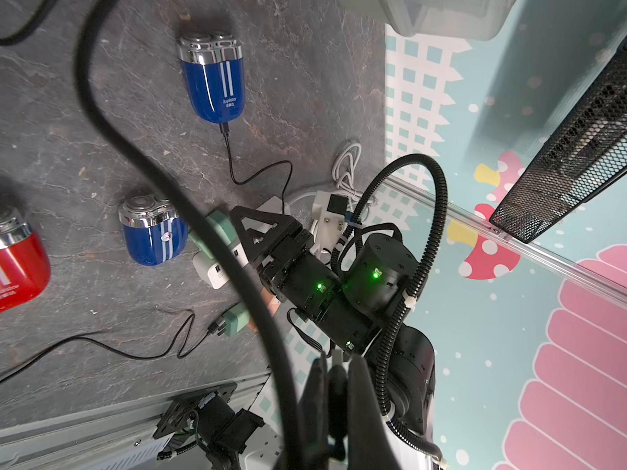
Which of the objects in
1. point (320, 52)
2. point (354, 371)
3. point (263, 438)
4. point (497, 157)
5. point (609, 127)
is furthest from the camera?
point (497, 157)

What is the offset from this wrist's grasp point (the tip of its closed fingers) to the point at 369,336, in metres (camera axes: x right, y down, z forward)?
(0.045, 0.042, 0.151)

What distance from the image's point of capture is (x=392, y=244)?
26.8 cm

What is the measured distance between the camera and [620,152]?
0.266m

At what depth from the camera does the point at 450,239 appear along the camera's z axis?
2.808 feet

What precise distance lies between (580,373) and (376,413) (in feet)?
3.126

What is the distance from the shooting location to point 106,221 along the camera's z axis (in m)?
0.256

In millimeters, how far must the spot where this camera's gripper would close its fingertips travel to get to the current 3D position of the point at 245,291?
45

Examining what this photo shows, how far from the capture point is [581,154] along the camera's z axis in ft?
0.983

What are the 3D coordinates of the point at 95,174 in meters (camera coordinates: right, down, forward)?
(-0.177, -0.047, 0.231)

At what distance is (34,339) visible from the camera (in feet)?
0.844

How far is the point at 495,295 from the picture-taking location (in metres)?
0.762

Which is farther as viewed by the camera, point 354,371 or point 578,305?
point 578,305

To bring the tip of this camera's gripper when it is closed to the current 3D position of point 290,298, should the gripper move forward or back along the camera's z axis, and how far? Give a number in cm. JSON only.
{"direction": "forward", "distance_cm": 19.9}

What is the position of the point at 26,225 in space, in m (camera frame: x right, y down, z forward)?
(-0.195, -0.006, 0.199)

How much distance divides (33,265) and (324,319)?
22.7cm

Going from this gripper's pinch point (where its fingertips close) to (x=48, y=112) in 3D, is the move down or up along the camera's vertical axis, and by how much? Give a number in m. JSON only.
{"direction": "up", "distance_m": 0.126}

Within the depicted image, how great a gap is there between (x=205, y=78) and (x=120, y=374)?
0.348 metres

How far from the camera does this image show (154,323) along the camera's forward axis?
1.188 feet

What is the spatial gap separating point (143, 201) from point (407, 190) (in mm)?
854

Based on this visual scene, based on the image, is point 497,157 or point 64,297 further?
point 497,157

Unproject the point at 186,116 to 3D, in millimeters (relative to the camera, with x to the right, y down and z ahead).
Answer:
(-123, -109, 267)

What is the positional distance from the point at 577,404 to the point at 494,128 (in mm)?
697

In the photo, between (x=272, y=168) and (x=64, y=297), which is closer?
(x=64, y=297)

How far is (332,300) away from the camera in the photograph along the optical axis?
0.903 feet

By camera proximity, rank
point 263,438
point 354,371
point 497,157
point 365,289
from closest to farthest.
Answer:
point 354,371, point 365,289, point 263,438, point 497,157
